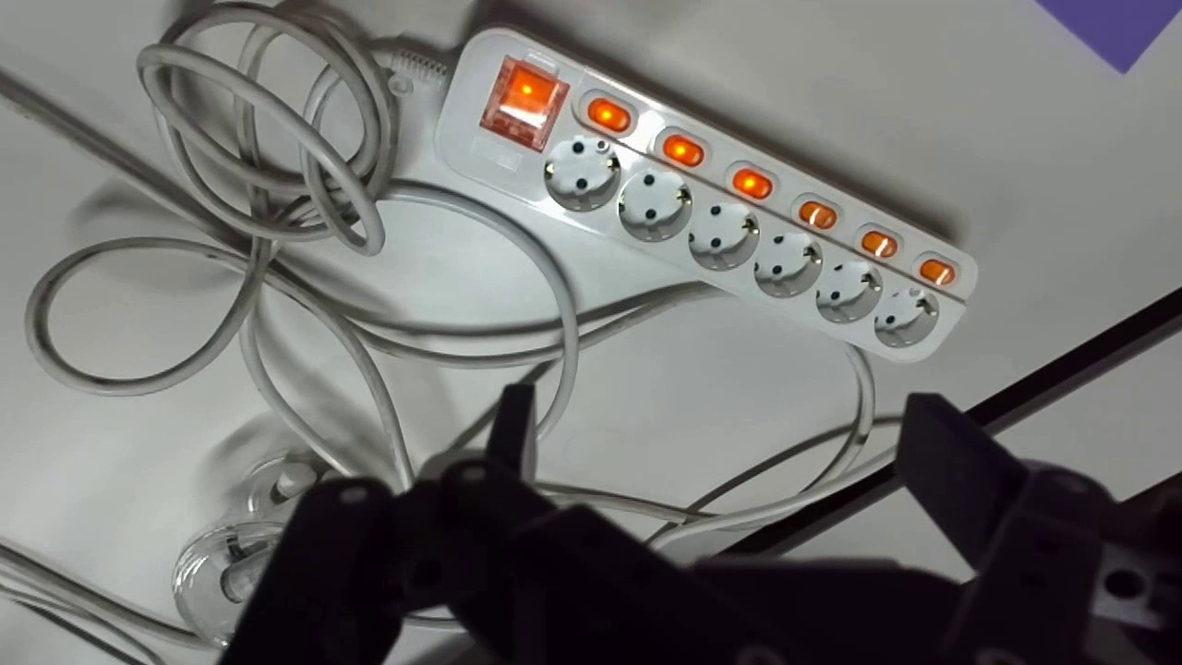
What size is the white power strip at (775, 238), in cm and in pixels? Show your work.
Physical span ≈ 31.1 cm
Edges: (450, 84), (955, 324)
Span in pixels = √((955 − 450)² + (324 − 84)²) = 559 px
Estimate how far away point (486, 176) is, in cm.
33.4
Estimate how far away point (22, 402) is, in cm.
41.5
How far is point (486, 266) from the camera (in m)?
0.40
